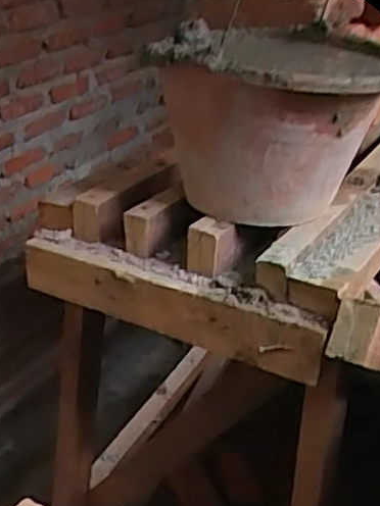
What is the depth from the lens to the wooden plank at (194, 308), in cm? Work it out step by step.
Opposite edges: (26, 247), (322, 351)
True size across the line of sight ≈ 34.6 cm
Apparent size = √((322 - 26)² + (351 - 247)²) = 314 px
Focal length ≈ 660 px
Depth = focal length × true size / apparent size = 660 × 34.6 / 314 = 72.7 cm
